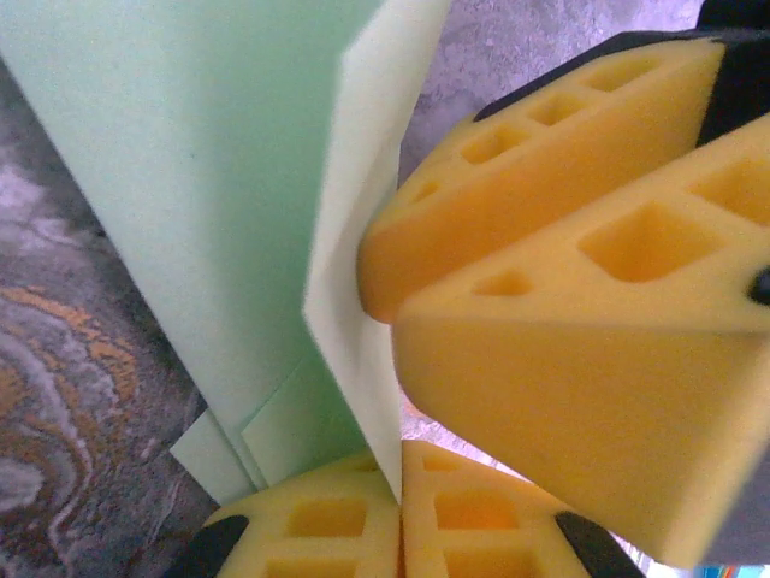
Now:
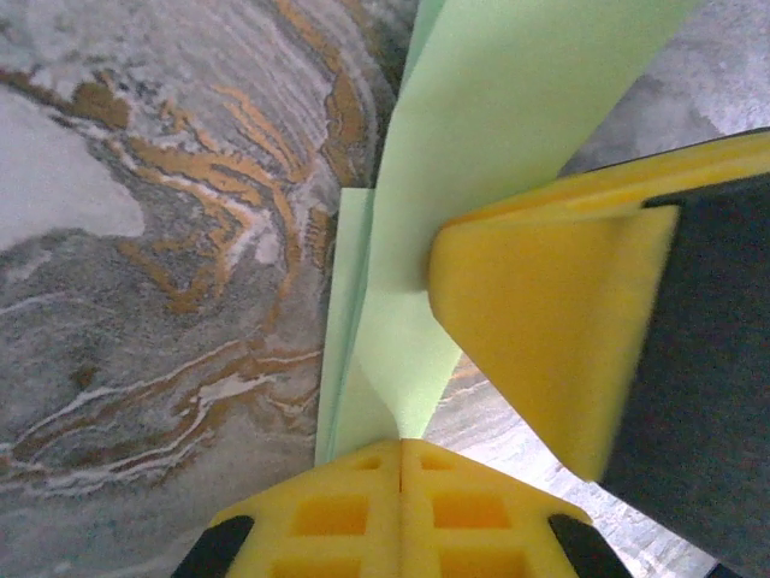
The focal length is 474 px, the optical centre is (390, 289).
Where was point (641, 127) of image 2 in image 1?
[424, 151]
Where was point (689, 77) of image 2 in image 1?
[458, 73]
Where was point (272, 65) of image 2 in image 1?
out of view
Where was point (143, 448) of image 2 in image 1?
out of view
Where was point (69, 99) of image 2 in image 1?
out of view
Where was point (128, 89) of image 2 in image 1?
out of view
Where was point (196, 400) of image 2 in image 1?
out of view
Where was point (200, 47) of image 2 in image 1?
out of view
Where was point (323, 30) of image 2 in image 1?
out of view
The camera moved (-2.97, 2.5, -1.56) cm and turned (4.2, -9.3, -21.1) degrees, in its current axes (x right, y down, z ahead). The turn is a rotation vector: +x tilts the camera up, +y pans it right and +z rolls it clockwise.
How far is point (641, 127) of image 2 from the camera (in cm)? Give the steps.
In image 1: (424, 151)
Lens distortion: small
Without the rotation = (424, 151) rotated by (-4.2, 9.3, 21.1) degrees = (542, 219)
Shift in x = 542 - 641 = -99 px
Pixels from centre = 542 - 390 = 152 px
Depth = (focal length × move right - pixels from centre × move ahead) / shift = (474 × (-2.97) - 152 × (-1.56)) / (-99) = (-1407.78 - (-237.12)) / (-99) = -1170.66 / (-99) = 11.8 cm
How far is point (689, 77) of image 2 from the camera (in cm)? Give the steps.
In image 1: (458, 73)
Lens distortion: small
Without the rotation = (458, 73) rotated by (-4.2, 9.3, 21.1) degrees = (604, 157)
Shift in x = 604 - 689 = -85 px
Pixels from centre = 604 - 390 = 214 px
Depth = (focal length × move right - pixels from centre × move ahead) / shift = (474 × (-2.97) - 214 × (-1.56)) / (-85) = (-1407.78 - (-333.84)) / (-85) = -1073.94 / (-85) = 12.6 cm
